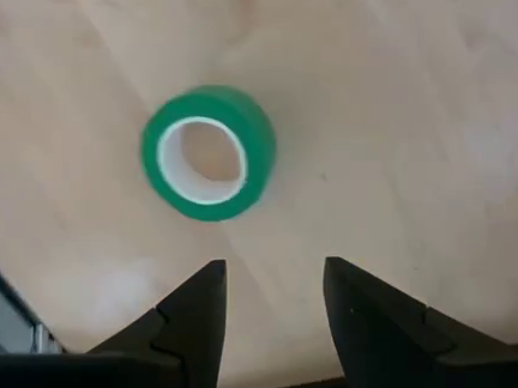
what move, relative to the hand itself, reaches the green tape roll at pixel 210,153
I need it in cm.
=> left: 2.5 centimeters, up: 1.0 centimeters, forward: 10.7 centimeters
